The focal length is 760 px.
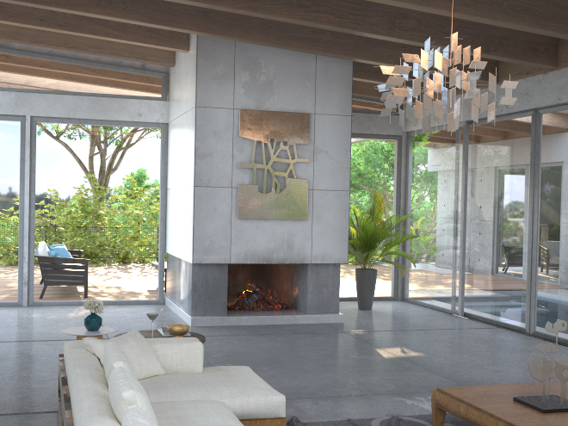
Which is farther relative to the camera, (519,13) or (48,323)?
(48,323)

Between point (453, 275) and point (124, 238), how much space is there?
15.8 ft

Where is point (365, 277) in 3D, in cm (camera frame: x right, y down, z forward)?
(118, 94, 1111)

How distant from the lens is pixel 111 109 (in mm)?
11006

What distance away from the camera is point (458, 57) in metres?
4.13

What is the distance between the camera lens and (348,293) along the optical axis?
1224 centimetres

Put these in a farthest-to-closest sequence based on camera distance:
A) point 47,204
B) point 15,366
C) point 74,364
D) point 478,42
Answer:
point 47,204 → point 478,42 → point 15,366 → point 74,364

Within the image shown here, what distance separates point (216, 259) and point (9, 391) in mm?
3768

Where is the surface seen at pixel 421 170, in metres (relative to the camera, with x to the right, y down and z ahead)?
(2.14, -0.66, 11.94)

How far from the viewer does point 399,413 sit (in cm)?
559

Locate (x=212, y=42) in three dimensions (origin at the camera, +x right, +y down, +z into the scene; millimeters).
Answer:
(-877, -2077, 9317)

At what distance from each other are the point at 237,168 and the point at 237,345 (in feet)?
7.77

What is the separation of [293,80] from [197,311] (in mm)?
3137

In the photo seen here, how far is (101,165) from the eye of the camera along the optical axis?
11032 mm

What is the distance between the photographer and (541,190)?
30.2 feet

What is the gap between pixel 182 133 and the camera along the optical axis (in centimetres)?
1007

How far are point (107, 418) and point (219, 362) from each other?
385cm

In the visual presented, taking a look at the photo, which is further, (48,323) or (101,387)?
(48,323)

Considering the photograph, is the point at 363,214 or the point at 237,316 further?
the point at 363,214

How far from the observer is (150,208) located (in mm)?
11257

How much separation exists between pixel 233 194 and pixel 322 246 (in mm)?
1341

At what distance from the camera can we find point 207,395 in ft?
15.8

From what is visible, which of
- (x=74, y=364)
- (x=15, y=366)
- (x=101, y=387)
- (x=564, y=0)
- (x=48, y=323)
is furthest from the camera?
(x=48, y=323)
